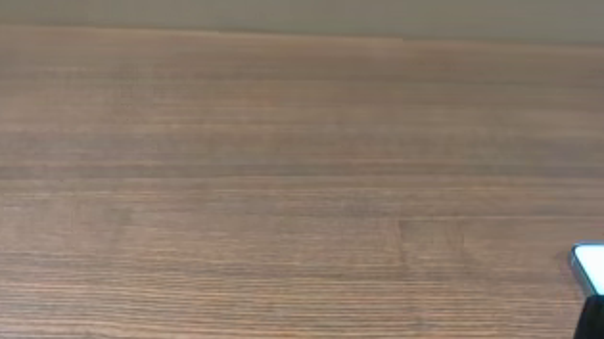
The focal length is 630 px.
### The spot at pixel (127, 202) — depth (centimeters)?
39.5 centimeters

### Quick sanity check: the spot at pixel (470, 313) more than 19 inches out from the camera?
no

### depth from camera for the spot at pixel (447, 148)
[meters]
0.468 meters

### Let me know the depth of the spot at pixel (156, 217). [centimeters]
38.4 centimeters

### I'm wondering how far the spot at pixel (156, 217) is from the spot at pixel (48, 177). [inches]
3.4 inches

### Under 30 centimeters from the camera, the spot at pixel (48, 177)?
no

